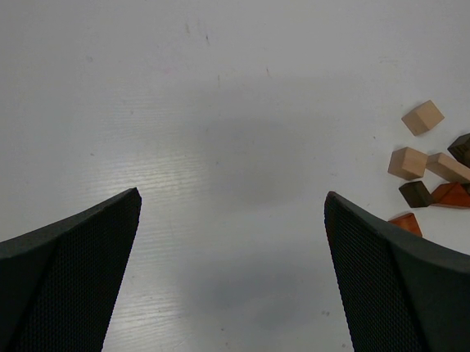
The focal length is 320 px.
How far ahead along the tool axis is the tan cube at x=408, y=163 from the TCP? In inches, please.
6.2
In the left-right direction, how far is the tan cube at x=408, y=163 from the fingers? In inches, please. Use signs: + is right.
8.0
